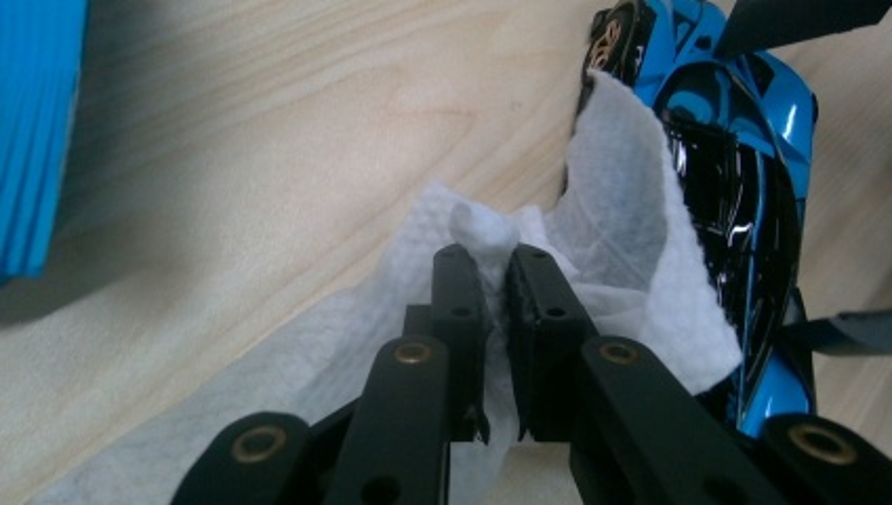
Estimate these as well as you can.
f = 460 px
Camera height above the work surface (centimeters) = 11
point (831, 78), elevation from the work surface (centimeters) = 0
